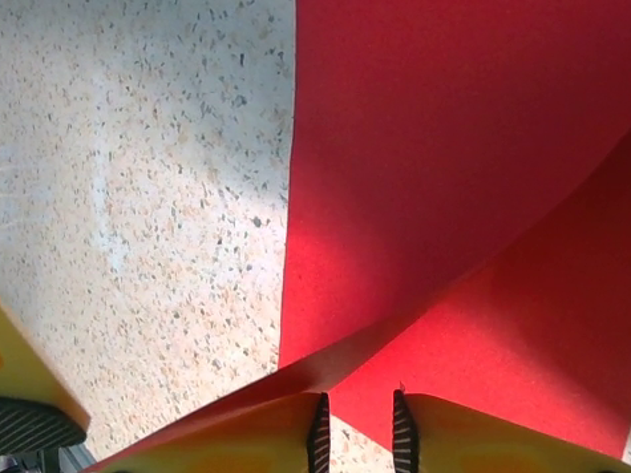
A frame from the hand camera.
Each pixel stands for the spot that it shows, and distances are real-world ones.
The segment joining the point at 461,63 and the point at 79,169 has a length of 8 inches.
As the crow flies, the point at 31,383 to the point at 477,32 is 4 inches.
Seen from the camera, the point at 31,383 lies at a depth of 3 inches.
The estimated depth of the point at 92,193 from the camera is 10 inches.
The depth offset of the point at 178,128 relative to the point at 461,63 is 3 inches.
Along the camera's viewing axis, the point at 79,169 is 10 inches out.
